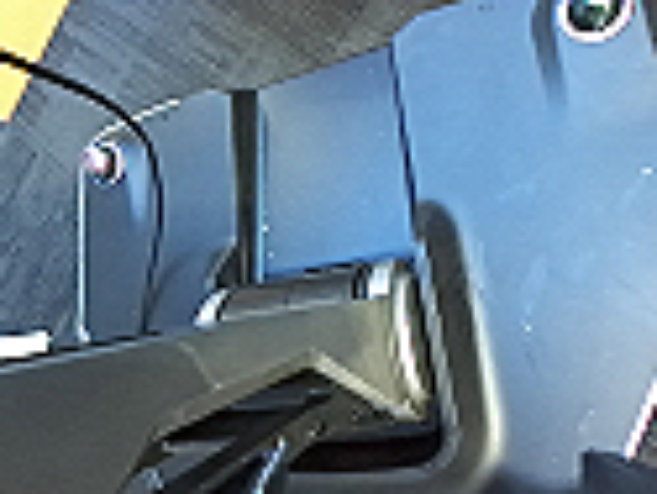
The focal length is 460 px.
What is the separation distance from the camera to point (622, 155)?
0.383m

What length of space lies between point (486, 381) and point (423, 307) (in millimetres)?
85

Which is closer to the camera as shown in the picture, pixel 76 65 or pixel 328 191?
pixel 328 191

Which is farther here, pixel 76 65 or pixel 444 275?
pixel 76 65

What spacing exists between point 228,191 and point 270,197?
4.8cm

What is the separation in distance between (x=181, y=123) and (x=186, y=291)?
204 millimetres

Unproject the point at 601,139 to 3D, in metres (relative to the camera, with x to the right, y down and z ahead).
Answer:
(0.242, -0.095, 0.391)

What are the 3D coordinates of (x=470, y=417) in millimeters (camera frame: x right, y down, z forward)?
(124, 149, 393)

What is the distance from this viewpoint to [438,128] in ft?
1.477

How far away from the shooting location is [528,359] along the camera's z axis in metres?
0.384

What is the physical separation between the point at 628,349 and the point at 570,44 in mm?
276

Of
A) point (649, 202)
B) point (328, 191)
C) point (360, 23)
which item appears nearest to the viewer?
point (649, 202)

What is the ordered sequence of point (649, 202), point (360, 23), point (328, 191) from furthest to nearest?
1. point (360, 23)
2. point (328, 191)
3. point (649, 202)

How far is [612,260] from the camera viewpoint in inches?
14.74

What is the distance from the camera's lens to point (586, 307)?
37.6 cm

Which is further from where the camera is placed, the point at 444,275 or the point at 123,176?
the point at 123,176

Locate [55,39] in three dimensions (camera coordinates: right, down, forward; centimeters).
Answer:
(-60.3, -46.0, 105.1)

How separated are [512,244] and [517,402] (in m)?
0.138

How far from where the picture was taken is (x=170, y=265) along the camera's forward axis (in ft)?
1.769

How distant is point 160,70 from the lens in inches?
37.38

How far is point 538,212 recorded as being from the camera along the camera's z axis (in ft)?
1.323

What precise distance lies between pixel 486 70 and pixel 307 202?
23.0 cm

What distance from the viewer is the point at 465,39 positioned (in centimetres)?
44.9
